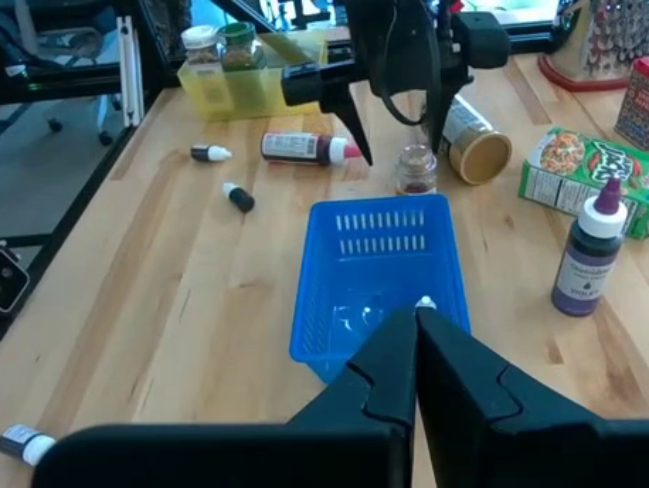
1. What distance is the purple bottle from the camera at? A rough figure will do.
12 inches
